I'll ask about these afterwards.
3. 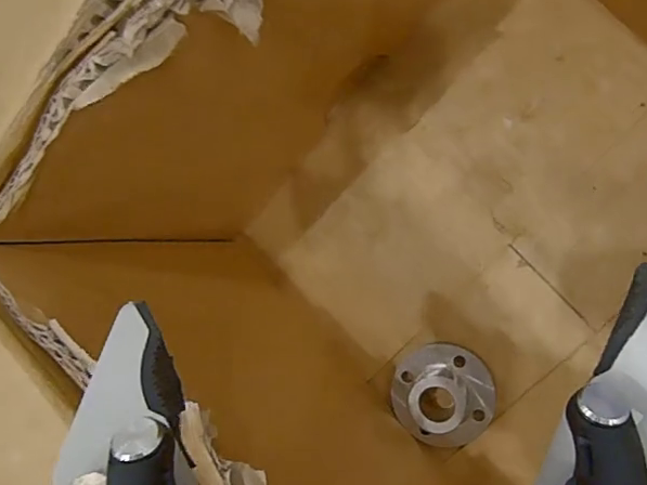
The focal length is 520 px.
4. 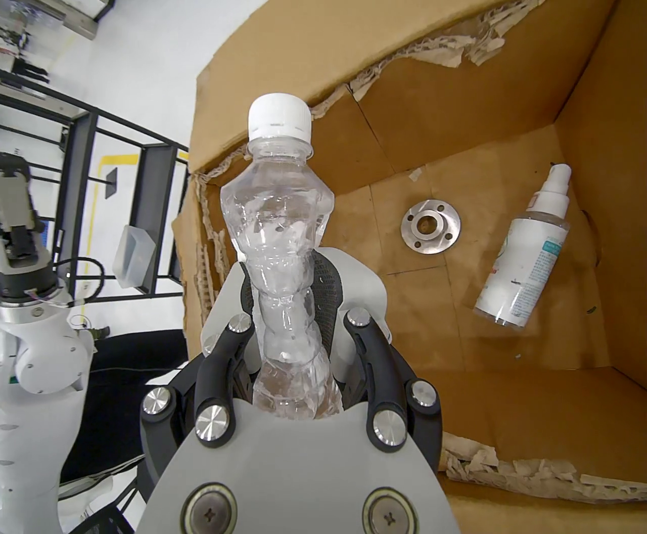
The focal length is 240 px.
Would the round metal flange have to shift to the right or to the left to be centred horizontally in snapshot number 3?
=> left
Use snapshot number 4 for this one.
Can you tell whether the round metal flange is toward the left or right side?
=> right
